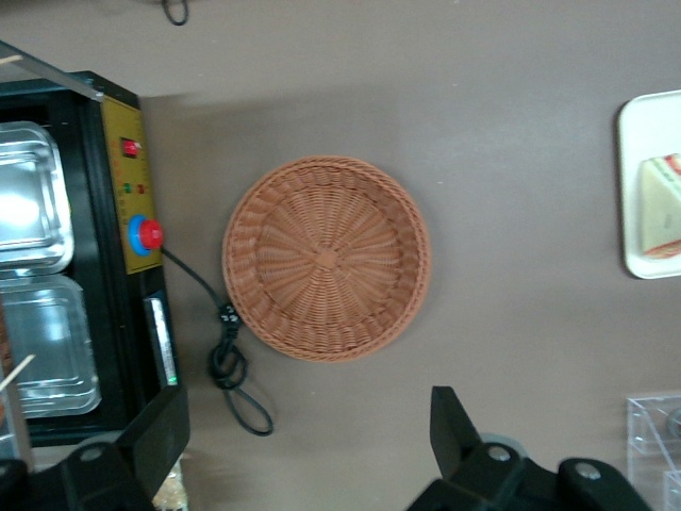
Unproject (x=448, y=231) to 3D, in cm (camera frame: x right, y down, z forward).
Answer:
(15.9, -4.4, 62.3)

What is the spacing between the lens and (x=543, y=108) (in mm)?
595

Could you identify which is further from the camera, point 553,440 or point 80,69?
point 553,440

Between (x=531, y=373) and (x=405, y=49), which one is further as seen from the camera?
(x=531, y=373)

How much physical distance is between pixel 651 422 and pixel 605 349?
0.462 feet

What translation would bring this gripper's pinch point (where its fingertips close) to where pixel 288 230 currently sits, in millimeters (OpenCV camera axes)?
(-69, -98, 454)

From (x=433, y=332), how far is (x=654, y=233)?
353mm

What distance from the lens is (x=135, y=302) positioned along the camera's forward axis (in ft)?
1.778

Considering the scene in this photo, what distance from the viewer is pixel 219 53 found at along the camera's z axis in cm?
60.2

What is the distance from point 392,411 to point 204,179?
0.468m

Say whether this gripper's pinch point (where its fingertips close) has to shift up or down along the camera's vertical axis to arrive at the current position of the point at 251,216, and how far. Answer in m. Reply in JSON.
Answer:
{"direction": "up", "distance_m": 0.116}

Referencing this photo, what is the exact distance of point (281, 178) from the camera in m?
0.576

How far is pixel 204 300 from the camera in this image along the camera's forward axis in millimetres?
650

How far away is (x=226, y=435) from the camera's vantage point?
680mm

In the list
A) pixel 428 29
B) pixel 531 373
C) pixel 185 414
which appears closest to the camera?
pixel 185 414

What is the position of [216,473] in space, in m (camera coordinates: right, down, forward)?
(-0.213, 0.357, 0.690)

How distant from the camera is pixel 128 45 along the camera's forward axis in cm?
60.6

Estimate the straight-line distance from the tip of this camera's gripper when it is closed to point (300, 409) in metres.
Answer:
0.542

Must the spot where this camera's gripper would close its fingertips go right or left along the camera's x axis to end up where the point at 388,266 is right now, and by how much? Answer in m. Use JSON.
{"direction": "right", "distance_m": 0.080}

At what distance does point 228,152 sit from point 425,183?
299 millimetres

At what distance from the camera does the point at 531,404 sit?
65.2 centimetres

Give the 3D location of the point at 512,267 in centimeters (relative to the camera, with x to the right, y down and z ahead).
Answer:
(25.7, 1.0, 62.6)

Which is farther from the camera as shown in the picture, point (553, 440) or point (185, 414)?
point (553, 440)

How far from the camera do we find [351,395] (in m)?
0.662

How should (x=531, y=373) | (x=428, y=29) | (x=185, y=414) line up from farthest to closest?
(x=531, y=373) → (x=428, y=29) → (x=185, y=414)

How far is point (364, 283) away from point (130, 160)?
1.220 feet

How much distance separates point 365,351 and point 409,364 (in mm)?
97
